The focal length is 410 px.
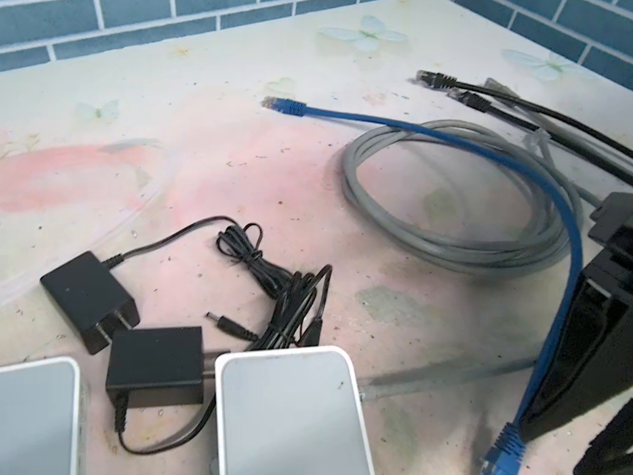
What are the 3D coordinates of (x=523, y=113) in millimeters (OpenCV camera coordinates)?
(223, -123, 500)

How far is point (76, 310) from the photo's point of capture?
21.9 centimetres

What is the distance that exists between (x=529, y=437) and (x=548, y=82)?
489mm

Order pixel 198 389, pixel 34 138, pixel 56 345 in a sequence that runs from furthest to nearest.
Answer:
1. pixel 34 138
2. pixel 56 345
3. pixel 198 389

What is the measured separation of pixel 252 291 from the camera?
279 mm

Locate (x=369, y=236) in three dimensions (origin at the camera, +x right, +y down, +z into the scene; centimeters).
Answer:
(4.0, 0.2, 33.4)

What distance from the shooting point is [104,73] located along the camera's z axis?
445mm

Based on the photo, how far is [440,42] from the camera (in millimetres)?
612

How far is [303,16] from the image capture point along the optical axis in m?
0.618

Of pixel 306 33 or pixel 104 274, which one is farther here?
pixel 306 33

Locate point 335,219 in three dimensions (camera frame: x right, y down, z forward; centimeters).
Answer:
(1.3, -1.1, 34.1)

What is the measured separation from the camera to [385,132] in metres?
0.420

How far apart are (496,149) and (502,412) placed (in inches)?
9.96

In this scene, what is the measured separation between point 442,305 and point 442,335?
0.95 inches

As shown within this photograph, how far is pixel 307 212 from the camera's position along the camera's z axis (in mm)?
342

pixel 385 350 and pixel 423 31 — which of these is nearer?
pixel 385 350

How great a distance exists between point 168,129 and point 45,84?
0.505 feet

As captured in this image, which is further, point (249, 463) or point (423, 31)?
point (423, 31)

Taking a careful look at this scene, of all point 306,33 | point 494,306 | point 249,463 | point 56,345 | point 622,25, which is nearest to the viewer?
point 249,463

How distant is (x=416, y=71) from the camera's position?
54.5 cm

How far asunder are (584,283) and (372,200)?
159 millimetres

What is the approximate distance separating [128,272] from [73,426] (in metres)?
0.113

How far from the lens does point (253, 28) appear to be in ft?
1.876
